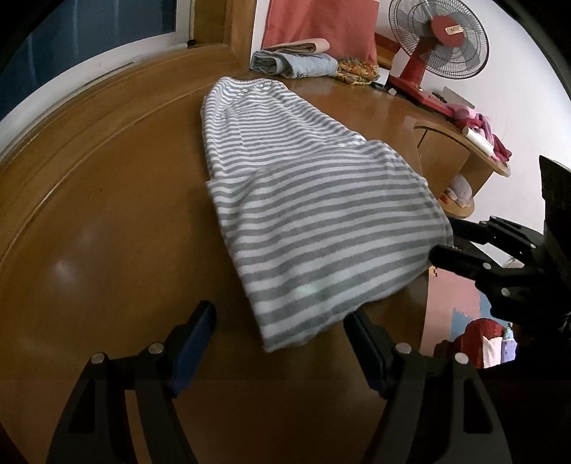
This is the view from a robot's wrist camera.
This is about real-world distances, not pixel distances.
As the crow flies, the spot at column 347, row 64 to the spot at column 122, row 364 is 82.1cm.
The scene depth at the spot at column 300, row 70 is 40.9cm.
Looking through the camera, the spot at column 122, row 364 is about 6.6cm away.
